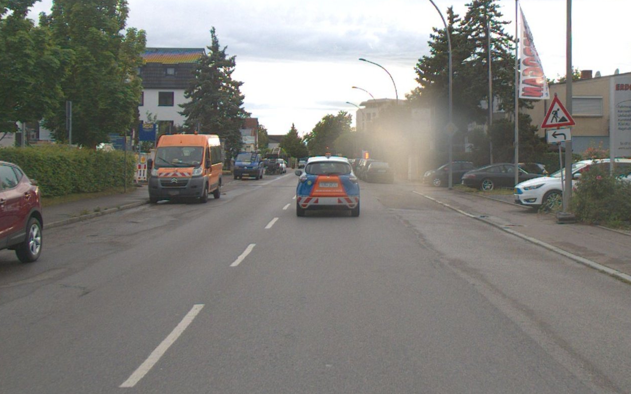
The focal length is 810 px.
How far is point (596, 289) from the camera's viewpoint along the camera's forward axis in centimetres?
973

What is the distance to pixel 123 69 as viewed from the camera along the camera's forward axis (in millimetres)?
34808

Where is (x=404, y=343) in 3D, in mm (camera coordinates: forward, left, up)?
(6891, -754, -1182)

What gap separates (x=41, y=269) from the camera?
12.3 m

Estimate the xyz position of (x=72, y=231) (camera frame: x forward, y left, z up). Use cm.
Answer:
(1872, 547, -73)

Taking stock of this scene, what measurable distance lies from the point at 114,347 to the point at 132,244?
8878 millimetres

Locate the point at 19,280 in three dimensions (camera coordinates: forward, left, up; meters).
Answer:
(11.14, 3.95, -1.06)

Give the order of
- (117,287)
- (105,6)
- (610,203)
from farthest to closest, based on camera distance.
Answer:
(105,6) > (610,203) > (117,287)

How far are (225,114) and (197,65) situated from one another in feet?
17.0

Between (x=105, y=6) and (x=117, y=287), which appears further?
(x=105, y=6)

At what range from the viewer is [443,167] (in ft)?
157

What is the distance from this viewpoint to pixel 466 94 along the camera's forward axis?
51689 mm

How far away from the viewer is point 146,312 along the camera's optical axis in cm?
846

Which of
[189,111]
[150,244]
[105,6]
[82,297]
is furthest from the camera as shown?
[189,111]

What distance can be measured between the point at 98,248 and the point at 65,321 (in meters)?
7.19

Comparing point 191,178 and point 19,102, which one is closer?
point 19,102

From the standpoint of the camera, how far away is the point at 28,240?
12954 millimetres

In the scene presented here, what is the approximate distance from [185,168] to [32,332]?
22.3 meters

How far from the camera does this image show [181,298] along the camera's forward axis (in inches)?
365

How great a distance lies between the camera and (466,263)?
12.1 meters

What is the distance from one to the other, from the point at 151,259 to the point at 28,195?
2100 mm

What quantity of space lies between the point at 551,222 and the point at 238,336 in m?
13.5
